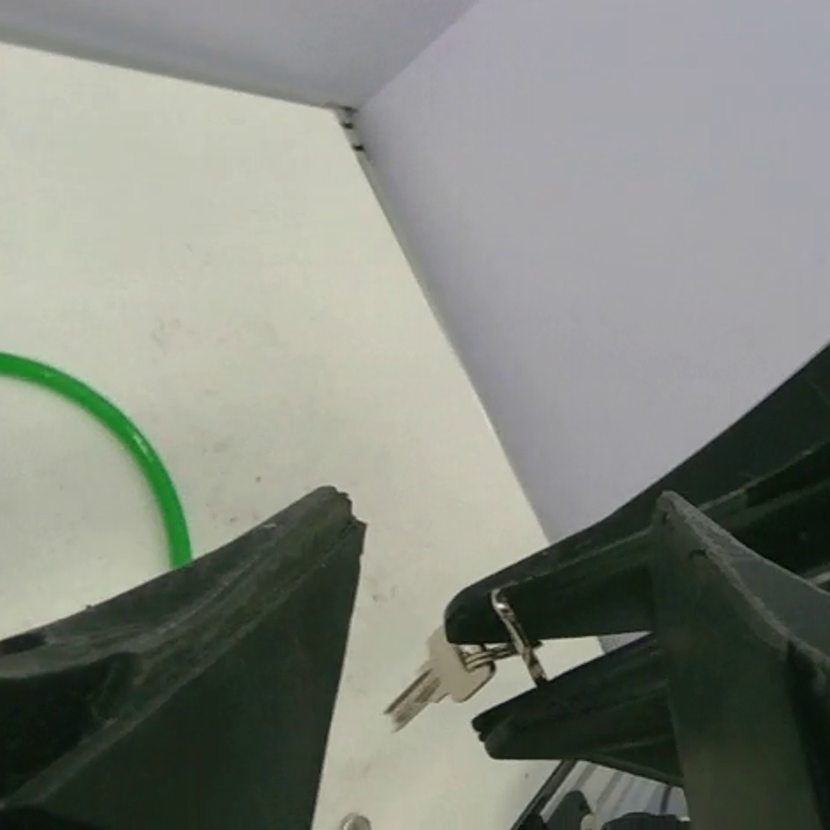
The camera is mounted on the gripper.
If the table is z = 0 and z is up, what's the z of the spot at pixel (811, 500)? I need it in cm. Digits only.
40.5
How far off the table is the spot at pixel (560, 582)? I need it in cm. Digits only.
36.0
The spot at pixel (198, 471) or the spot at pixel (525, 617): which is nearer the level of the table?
spot at pixel (198, 471)
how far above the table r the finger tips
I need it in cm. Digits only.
36.9
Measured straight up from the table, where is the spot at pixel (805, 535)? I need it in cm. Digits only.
40.0
